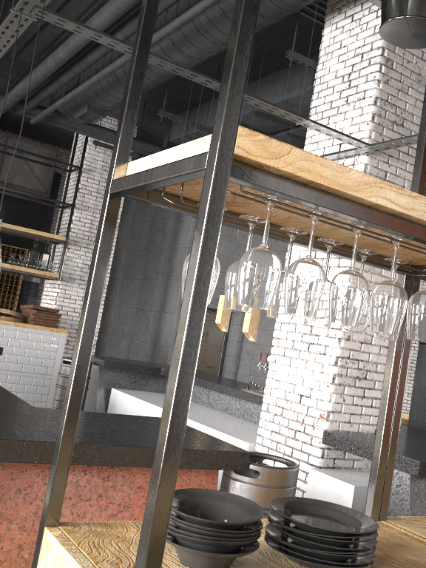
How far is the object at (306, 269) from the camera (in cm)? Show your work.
Edge pixels: (318, 215), (287, 315)
Actual size ≈ 26.0 cm
Size in the image = √((318 - 287)² + (315 - 215)²) = 105 px
Focal length ≈ 660 px
Distance from the camera = focal length × actual size / size in the image = 660 × 26.0 / 105 = 163.4 cm
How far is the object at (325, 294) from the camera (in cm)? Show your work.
Edge pixels: (330, 239), (317, 324)
Actual size ≈ 26.9 cm
Size in the image = √((330 - 317)² + (324 - 239)²) = 86 px
Distance from the camera = focal length × actual size / size in the image = 660 × 26.9 / 86 = 206.4 cm
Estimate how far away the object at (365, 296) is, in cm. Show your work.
Edge pixels: (370, 250), (353, 331)
Actual size ≈ 26.7 cm
Size in the image = √((370 - 353)² + (331 - 250)²) = 83 px
Distance from the camera = focal length × actual size / size in the image = 660 × 26.7 / 83 = 212.3 cm
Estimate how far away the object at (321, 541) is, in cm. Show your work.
Edge pixels: (266, 533), (376, 543)
Actual size ≈ 30.8 cm
Size in the image = √((376 - 266)² + (543 - 533)²) = 110 px
Distance from the camera = focal length × actual size / size in the image = 660 × 30.8 / 110 = 184.8 cm
